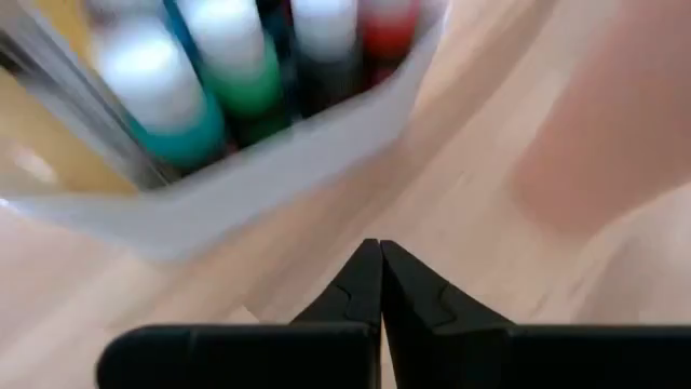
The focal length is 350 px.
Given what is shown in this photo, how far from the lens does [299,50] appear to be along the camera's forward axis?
0.475ft

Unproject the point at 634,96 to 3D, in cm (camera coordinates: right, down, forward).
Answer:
(19.8, -7.0, 23.9)

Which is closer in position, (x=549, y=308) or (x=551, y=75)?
(x=549, y=308)

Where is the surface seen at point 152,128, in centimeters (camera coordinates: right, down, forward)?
(-6.9, -2.5, 12.3)

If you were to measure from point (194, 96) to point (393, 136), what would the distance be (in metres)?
0.118

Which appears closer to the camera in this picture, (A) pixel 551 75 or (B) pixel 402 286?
(B) pixel 402 286

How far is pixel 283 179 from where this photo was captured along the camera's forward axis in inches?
6.86

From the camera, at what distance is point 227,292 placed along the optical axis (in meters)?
0.173

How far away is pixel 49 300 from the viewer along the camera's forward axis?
0.557 ft

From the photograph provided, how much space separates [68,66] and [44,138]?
0.029 meters

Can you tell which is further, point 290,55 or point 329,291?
point 290,55

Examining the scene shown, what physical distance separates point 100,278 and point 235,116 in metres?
0.112

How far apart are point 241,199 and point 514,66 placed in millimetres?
214

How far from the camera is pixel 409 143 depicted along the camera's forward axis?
0.218 metres

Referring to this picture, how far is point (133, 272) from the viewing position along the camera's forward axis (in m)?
0.177

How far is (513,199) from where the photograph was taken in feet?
0.656

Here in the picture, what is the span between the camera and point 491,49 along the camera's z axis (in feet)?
0.853

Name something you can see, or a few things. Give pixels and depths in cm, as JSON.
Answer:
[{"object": "tray", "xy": [270, 162], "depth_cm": 15.4}]
